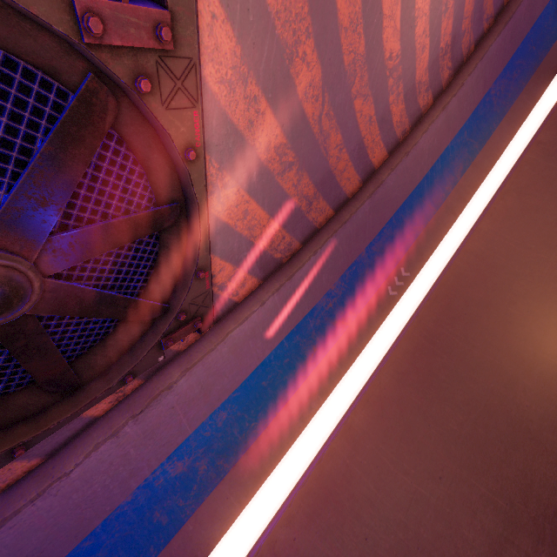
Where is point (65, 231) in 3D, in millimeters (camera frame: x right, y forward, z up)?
(-2635, 3449, 587)

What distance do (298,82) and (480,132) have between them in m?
11.6

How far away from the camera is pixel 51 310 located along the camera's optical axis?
11.5ft

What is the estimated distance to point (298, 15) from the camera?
5141 mm

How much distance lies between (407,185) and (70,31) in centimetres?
1144

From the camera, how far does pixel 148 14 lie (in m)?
2.58

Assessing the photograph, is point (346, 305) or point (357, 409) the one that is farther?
point (346, 305)

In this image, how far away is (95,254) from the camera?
12.4ft

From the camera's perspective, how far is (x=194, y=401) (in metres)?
6.89

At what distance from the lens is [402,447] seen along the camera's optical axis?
322 inches

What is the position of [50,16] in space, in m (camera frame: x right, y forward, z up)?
(-1.78, 2.17, 2.05)

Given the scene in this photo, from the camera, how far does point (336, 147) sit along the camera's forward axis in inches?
329

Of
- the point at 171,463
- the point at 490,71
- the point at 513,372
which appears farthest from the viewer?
the point at 490,71

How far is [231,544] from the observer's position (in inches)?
279

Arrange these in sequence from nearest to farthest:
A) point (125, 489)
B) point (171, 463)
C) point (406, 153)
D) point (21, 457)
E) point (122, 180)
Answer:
point (122, 180) < point (21, 457) < point (125, 489) < point (171, 463) < point (406, 153)

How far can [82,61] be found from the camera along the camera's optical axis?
8.97 feet

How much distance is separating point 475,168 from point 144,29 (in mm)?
14625

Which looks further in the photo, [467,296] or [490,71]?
[490,71]

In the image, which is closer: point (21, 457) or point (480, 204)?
point (21, 457)

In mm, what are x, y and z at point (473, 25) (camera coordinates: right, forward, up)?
(7874, 11273, 10234)

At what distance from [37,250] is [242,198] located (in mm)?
4173

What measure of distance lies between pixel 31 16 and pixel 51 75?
0.67 meters

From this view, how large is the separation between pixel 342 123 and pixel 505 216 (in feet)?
29.6
